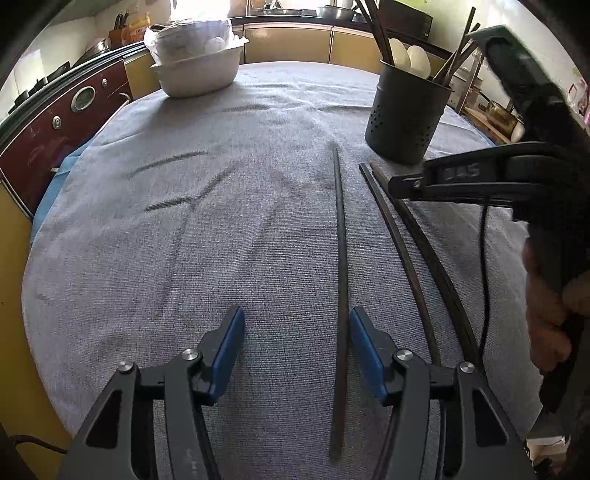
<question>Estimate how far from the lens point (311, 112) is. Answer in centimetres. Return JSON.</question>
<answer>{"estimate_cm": 26.6}</answer>
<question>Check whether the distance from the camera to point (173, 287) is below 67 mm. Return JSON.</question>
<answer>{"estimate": false}</answer>
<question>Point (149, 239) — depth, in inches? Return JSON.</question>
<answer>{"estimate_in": 5.9}</answer>
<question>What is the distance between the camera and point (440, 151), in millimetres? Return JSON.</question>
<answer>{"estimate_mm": 246}</answer>
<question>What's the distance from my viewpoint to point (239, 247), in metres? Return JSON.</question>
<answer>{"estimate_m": 0.150}</answer>
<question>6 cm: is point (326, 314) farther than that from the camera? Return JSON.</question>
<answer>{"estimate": true}</answer>
